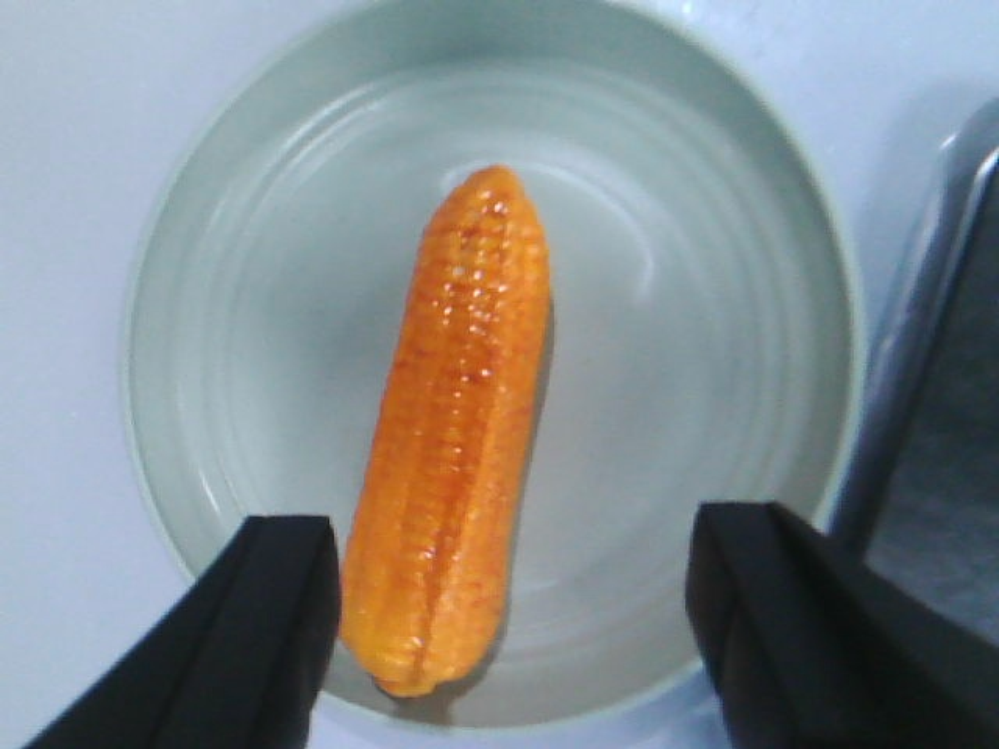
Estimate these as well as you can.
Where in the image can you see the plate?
<671, 312>

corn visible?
Yes.

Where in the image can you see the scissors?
Not in view.

